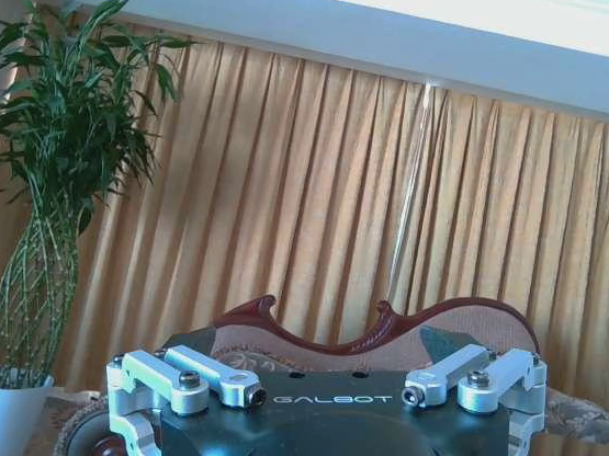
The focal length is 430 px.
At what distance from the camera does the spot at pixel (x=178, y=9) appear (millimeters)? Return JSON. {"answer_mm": 2318}
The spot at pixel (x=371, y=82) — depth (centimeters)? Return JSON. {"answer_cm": 277.9}
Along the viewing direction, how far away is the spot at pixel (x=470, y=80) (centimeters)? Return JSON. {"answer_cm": 250.0}
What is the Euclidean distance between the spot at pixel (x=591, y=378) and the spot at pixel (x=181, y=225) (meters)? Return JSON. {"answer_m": 2.740}
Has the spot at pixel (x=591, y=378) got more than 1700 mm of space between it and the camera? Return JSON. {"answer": true}
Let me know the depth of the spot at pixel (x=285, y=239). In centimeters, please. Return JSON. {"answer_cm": 264.8}
